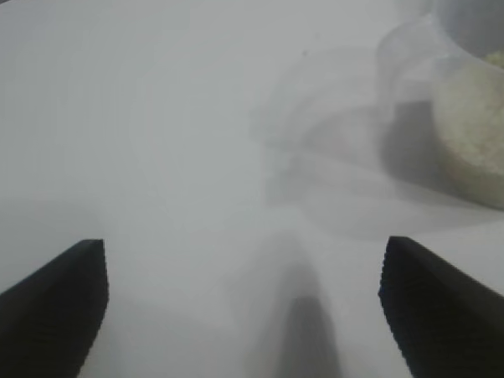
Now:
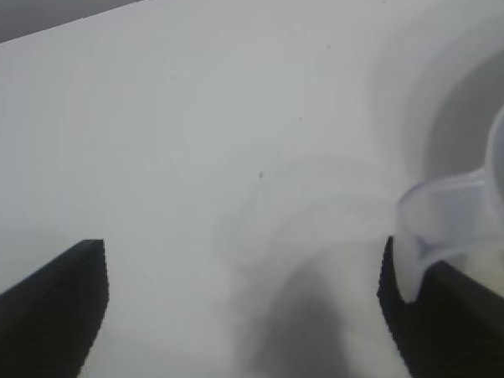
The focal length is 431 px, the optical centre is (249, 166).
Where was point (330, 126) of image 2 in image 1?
[365, 12]
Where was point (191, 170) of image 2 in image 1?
[249, 56]
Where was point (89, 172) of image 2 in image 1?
[166, 65]
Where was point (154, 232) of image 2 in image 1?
[224, 102]
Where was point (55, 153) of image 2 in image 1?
[136, 54]
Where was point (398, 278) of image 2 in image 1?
on the gripper
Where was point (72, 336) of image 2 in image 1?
on the gripper
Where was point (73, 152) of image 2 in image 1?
[150, 51]
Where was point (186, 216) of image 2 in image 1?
[248, 89]
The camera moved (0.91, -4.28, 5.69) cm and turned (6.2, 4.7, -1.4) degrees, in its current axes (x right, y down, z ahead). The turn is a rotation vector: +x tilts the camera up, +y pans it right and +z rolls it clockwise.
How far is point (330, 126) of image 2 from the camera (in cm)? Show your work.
Same point in image 1: (365, 12)
Lens distortion: small
With the camera's turn undone = (365, 12) rotated by (-6.2, -4.7, 1.4) degrees = (328, 67)
Disparity in y = 67 - 126 = -59 px
Pixels from centre = 67 - 166 = -99 px
Depth = (focal length × move down - pixels from centre × move ahead) / disparity = (431 × (-4.28) - (-99) × 5.69) / (-59) = (-1844.68 - (-563.31)) / (-59) = -1281.37 / (-59) = 21.7 cm
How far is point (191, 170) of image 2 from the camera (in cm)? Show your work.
Same point in image 1: (249, 56)
Lens distortion: small
With the camera's turn undone = (249, 56) rotated by (-6.2, -4.7, 1.4) degrees = (216, 104)
Disparity in y = 104 - 170 = -66 px
Pixels from centre = 104 - 166 = -62 px
Depth = (focal length × move down - pixels from centre × move ahead) / disparity = (431 × (-4.28) - (-62) × 5.69) / (-66) = (-1844.68 - (-352.78)) / (-66) = -1491.9 / (-66) = 22.6 cm
